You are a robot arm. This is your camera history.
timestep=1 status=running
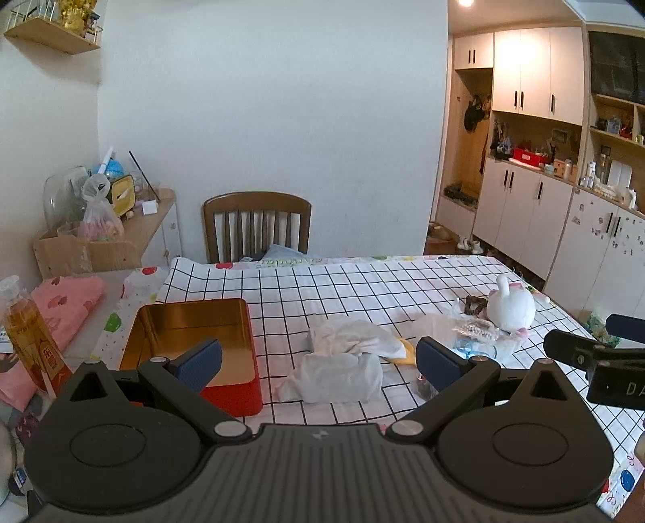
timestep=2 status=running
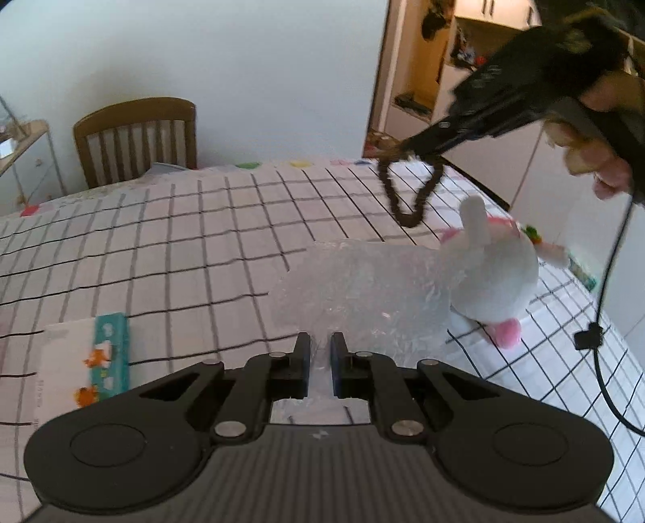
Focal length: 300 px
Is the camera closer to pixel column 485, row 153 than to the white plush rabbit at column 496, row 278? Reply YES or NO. NO.
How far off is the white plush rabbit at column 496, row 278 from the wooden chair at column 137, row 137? 1.06 meters.
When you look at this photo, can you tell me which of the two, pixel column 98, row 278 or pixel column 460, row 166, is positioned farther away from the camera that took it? Pixel column 460, row 166.
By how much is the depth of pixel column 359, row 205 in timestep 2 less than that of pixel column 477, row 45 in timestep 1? 1.69 meters.
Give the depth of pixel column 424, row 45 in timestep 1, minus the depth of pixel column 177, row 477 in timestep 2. 1.08 meters.
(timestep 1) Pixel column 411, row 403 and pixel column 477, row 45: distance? 3.27 meters.
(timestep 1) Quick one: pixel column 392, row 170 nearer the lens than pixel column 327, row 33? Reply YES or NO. NO.
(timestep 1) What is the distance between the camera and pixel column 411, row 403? 0.37 meters.
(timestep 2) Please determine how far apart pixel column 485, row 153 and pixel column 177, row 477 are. 2.39 meters.
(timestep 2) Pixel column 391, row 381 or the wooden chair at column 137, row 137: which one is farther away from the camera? The wooden chair at column 137, row 137.
